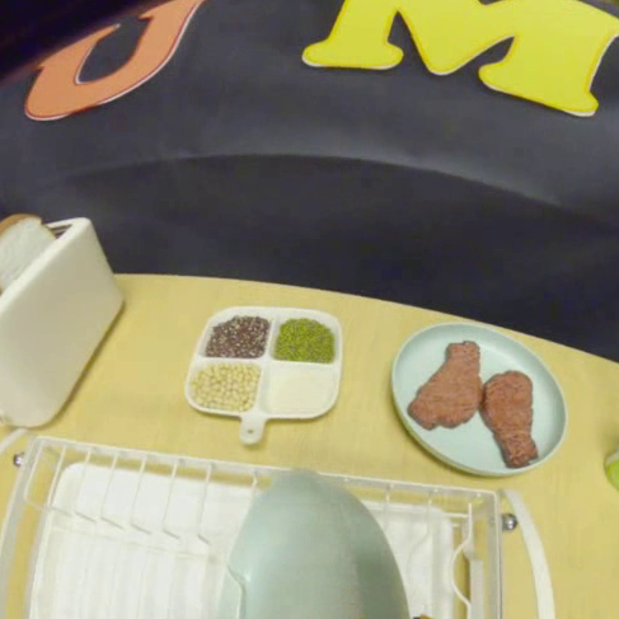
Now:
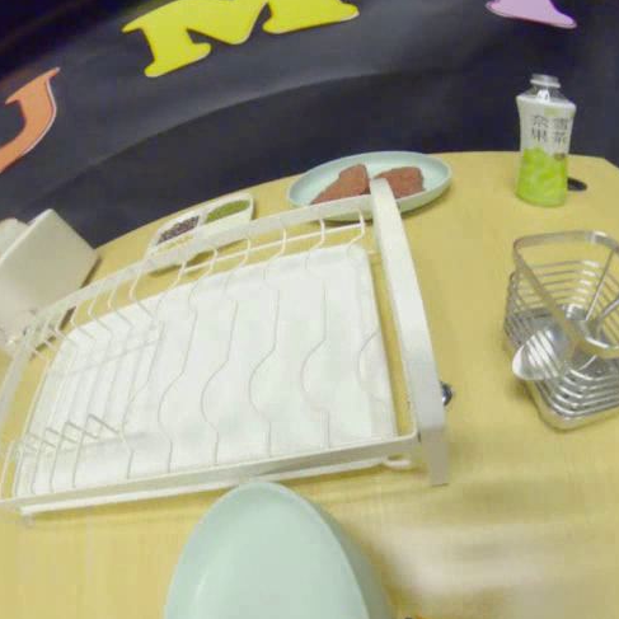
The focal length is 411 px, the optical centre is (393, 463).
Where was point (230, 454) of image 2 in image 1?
out of view
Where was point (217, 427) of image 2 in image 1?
out of view
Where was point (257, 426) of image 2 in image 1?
out of view
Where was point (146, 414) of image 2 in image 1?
out of view
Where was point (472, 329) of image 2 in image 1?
out of view
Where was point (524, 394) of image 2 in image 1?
out of view
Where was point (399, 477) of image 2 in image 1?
out of view
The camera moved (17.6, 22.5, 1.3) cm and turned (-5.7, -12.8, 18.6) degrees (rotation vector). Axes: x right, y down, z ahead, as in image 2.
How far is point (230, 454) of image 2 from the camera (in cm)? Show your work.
Same point in image 1: out of view, so can't triangulate
Depth by eye ≈ 26.0 cm
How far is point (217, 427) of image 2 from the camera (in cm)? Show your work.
Same point in image 1: out of view, so can't triangulate
Depth by eye ≈ 27.1 cm
